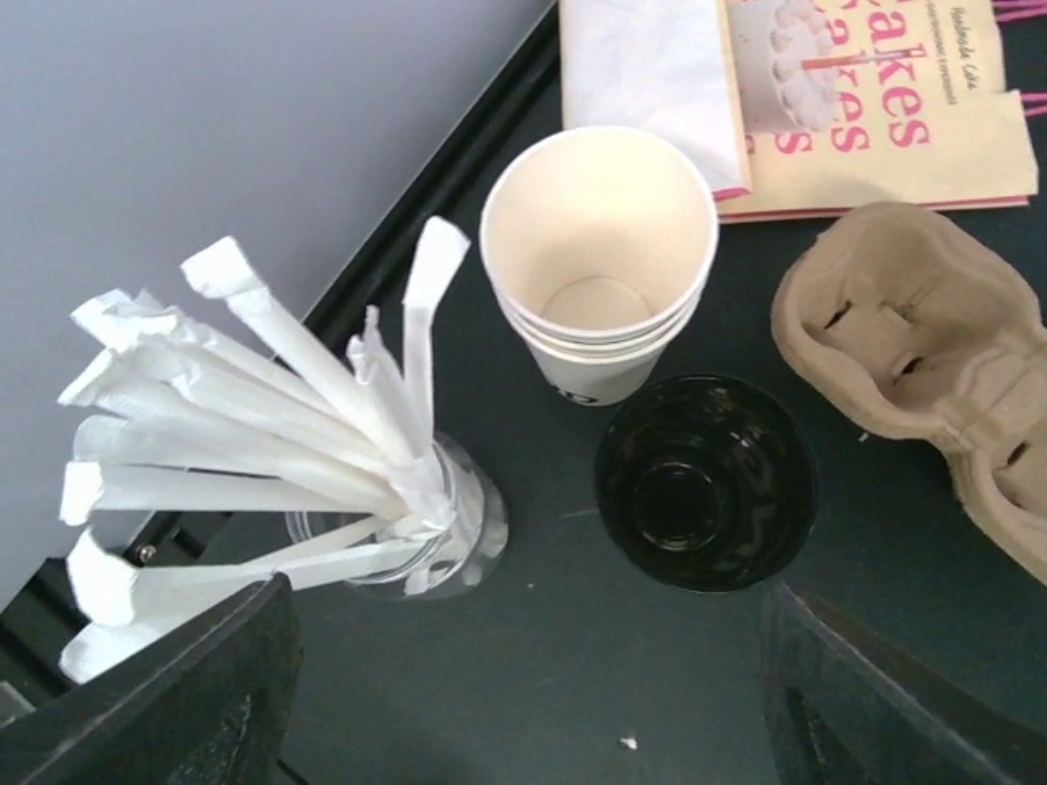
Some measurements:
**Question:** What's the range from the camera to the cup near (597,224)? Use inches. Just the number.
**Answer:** 11.7

